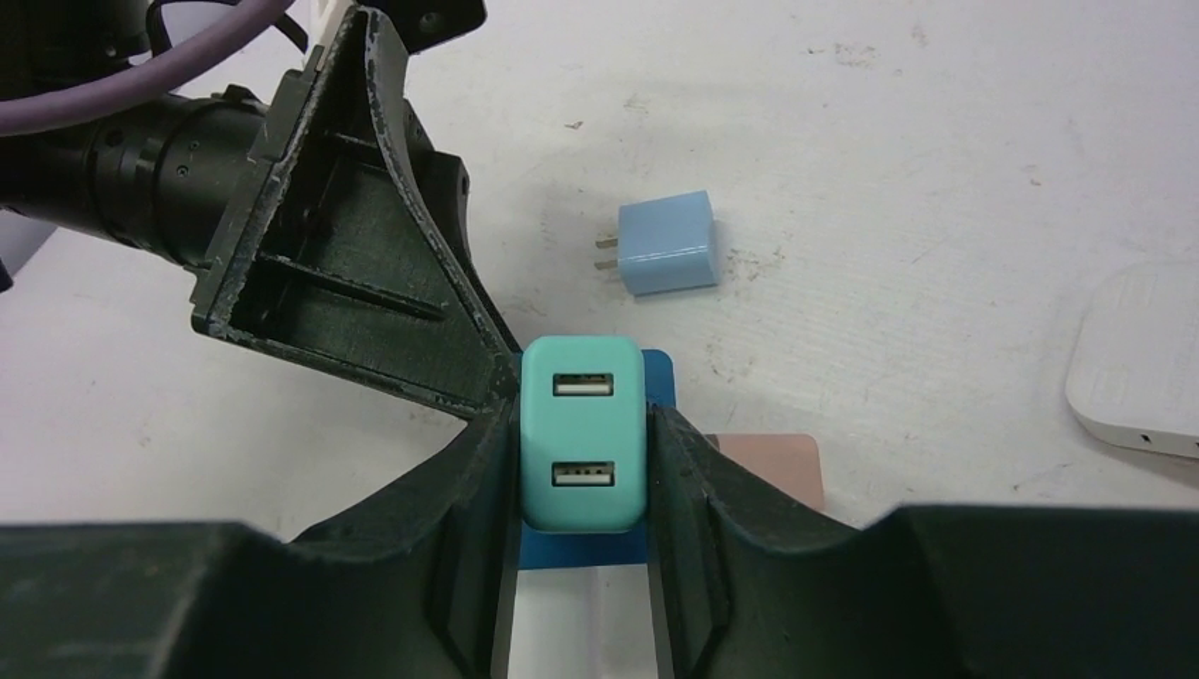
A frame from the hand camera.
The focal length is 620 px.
Would a camera move just long enough to touch the teal plug seen at 580,371 be too short to touch the blue cubic plastic socket seen at 668,227? yes
If the arm drove the camera straight at either of the blue cubic plastic socket seen at 668,227 or the teal plug seen at 580,371 at the same speed, which would leave more time to stop before impact? the blue cubic plastic socket
